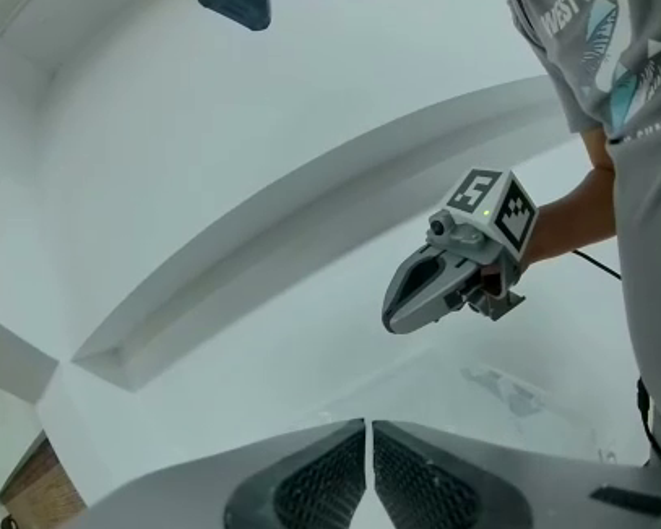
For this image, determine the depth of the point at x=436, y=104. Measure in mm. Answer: Looks like 395 mm.
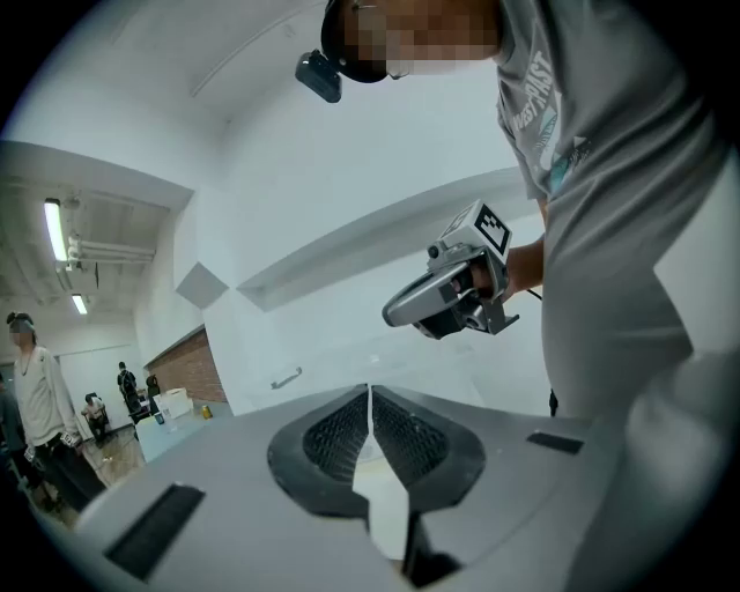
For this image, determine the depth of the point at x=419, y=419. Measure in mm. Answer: Looks like 65 mm.
